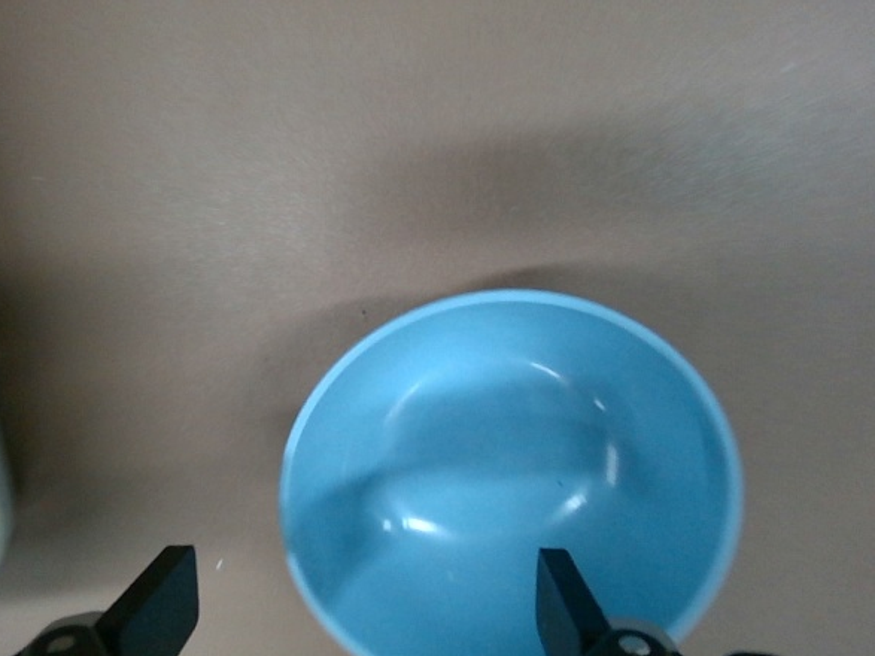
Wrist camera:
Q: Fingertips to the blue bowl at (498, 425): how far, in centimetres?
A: 7.1 centimetres
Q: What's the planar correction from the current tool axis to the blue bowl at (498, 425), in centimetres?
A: 4.4 centimetres right, 3.7 centimetres up
